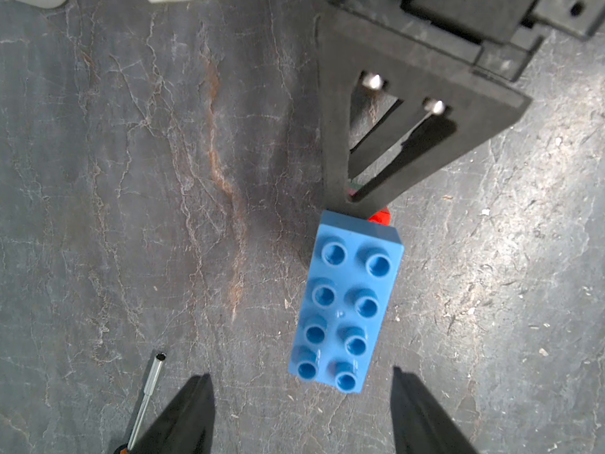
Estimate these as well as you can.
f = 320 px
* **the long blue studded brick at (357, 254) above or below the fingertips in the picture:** Above.
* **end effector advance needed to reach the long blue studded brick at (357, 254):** 4.1 centimetres.
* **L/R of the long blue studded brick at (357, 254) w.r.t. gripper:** Right.
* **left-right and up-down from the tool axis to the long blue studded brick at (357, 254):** 2.3 centimetres right, 2.1 centimetres up.
